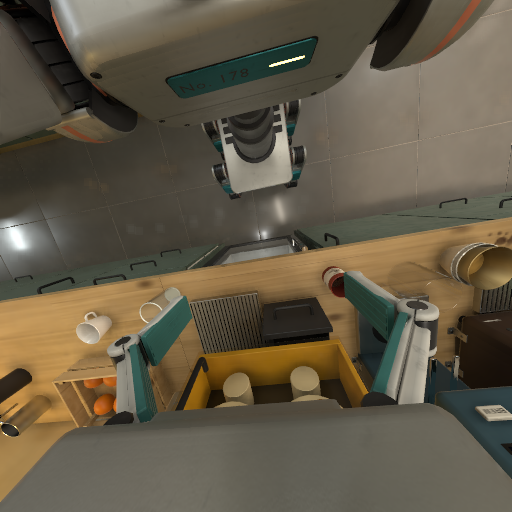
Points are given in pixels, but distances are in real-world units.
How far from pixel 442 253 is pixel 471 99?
4.836 feet

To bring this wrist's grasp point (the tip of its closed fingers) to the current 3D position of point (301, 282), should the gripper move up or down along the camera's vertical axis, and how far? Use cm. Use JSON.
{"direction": "down", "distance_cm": 5.1}

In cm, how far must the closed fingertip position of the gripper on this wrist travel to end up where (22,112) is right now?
33.3

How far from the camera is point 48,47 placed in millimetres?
248

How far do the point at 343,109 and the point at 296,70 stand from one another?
51.37 inches

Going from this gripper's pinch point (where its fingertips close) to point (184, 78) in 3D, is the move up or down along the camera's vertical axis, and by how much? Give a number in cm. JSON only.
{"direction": "up", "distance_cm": 28.6}

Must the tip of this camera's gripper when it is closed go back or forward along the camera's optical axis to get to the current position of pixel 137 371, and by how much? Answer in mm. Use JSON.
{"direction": "back", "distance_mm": 80}

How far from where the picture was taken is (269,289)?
61.6cm

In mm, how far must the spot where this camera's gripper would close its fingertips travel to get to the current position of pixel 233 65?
311

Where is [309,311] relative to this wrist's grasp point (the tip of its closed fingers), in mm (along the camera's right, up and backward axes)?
(149, -125, -359)

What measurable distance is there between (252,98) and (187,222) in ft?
4.215

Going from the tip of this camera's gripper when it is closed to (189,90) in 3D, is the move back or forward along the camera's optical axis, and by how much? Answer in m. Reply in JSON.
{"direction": "forward", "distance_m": 0.114}

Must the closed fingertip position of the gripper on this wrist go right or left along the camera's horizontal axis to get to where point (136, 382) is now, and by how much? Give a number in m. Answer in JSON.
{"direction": "left", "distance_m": 0.061}

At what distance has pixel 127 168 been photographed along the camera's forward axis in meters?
1.422

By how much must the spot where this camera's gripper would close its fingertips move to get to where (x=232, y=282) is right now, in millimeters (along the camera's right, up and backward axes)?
(-87, -53, -449)

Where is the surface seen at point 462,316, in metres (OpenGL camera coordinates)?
(0.680, -0.199, -0.596)

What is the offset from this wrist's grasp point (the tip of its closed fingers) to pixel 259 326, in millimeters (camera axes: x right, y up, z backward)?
(5, -207, -457)

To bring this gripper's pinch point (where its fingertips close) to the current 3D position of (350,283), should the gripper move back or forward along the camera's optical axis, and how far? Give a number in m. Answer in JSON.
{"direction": "back", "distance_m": 0.024}

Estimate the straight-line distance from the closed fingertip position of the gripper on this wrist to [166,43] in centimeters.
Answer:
29.3

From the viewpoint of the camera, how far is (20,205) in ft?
5.080
